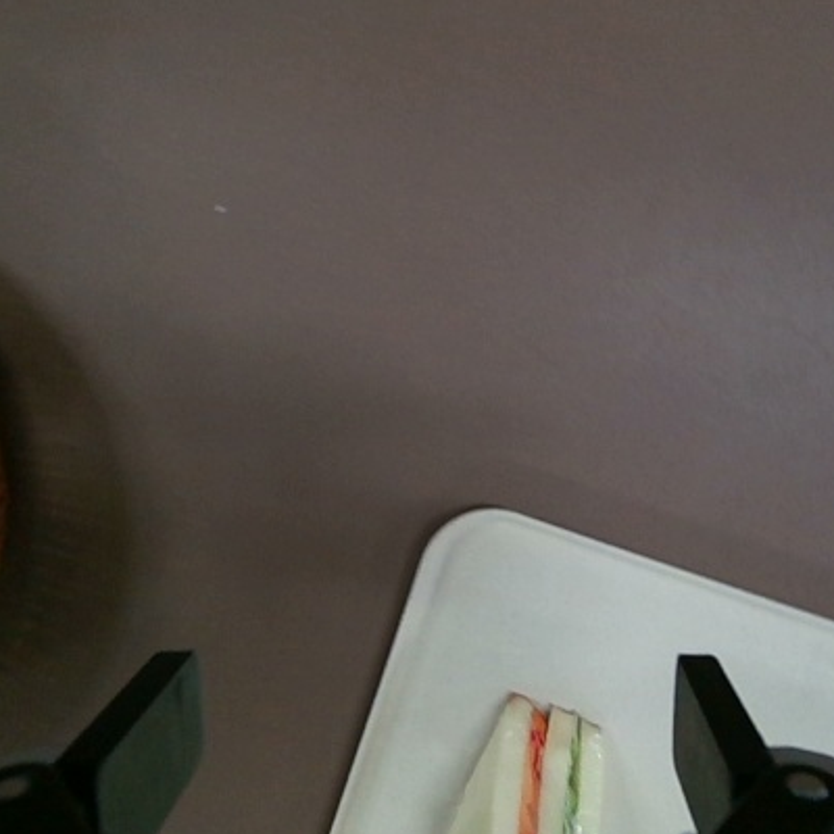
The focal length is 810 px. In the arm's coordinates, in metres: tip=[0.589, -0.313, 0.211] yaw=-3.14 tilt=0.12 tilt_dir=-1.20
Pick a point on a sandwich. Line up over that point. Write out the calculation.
Sandwich: pixel (530, 803)
Going straight down, the gripper lands at: (495, 498)
Gap right in the image ≈ 0.016 m
Gap up in the image ≈ -0.132 m
Image right, in the arm's axes = (cos(yaw), sin(yaw)) = (cos(-3.14), sin(-3.14)) = (-1.000, -0.002)
Image up, in the arm's axes = (-sin(yaw), cos(yaw)) = (0.002, -1.000)
Move = gap right × image right + gap up × image up = 0.016 × (-1.000, -0.002) + (-0.132) × (0.002, -1.000) = (-0.016, 0.132) m
Target = tip + move = (0.589, -0.313) + (-0.016, 0.132) = (0.573, -0.181) m
Distance to move = √((-0.016)² + 0.132²) = 0.133 m
Already lined up (within 0.02 m)? 0.133 ≥ 0.02, so no
